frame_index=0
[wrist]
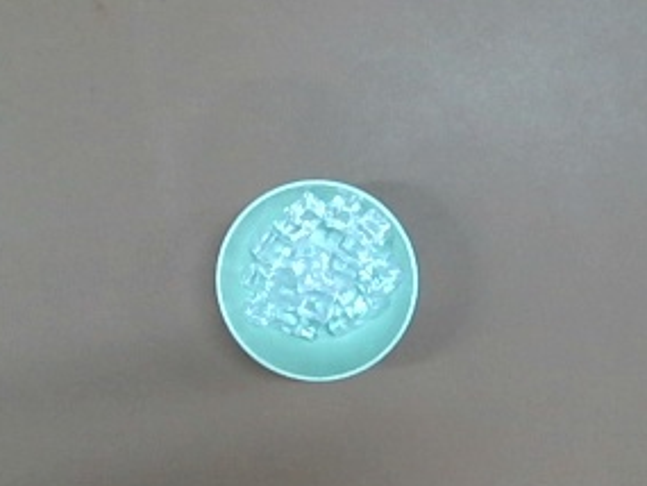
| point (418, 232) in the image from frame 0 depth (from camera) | 25 inches |
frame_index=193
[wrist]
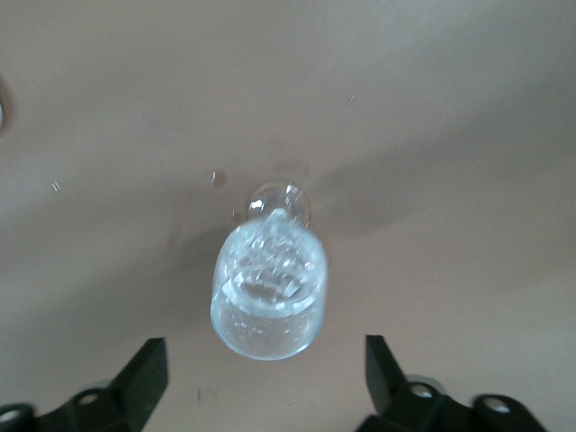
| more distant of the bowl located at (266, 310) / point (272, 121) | Point (272, 121) |
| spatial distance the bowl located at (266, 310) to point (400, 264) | 9 inches |
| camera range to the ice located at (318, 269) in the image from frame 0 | 24 inches |
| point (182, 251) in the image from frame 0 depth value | 25 inches |
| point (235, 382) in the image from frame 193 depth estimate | 18 inches |
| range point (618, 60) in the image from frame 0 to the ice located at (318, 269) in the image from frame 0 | 10 inches |
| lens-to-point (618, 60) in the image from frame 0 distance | 24 inches |
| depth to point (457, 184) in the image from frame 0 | 25 inches |
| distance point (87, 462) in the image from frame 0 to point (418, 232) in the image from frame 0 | 12 inches |
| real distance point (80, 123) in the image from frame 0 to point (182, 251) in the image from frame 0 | 4 inches |
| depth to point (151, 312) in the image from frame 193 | 17 inches |
